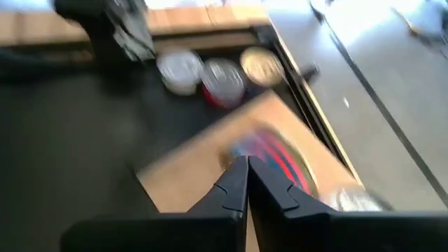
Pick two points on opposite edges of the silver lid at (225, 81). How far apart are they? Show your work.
Actual size ≈ 8.5 cm
Edges: (202, 81), (245, 81)
Apparent size = 245 - 202 = 43 px
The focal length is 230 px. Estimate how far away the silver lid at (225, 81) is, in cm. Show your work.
Depth = focal length × actual size / apparent size = 230 × 8.5 / 43 = 45.5 cm
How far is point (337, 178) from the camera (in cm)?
25.8
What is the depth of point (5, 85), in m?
0.398
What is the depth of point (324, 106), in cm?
162.5
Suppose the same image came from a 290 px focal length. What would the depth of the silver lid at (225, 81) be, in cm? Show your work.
Depth = focal length × actual size / apparent size = 290 × 8.5 / 43 = 57.3 cm
